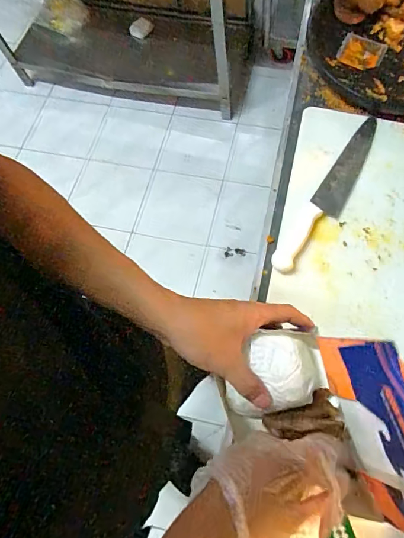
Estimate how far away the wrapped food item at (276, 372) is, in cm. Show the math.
Edges: (225, 385), (318, 386)
Physical size ≈ 9.0 cm
Size in the image = sqrt((318 - 225)^2 + (386 - 385)^2) = 93 px
Focal length ≈ 410 px
Depth = focal length * physical size / size in the image = 410 * 9.0 / 93 = 39.7 cm
